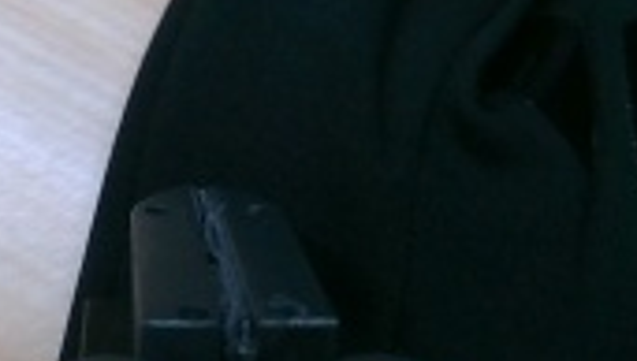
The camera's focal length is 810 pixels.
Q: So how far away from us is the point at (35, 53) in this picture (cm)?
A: 13.0 cm.
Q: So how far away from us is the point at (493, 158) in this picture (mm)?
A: 123 mm.
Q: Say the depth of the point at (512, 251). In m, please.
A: 0.113 m.
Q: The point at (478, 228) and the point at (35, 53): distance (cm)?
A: 7.5 cm.
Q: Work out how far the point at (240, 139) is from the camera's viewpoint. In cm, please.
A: 11.7 cm.
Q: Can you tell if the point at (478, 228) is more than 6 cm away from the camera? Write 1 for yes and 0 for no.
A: 1
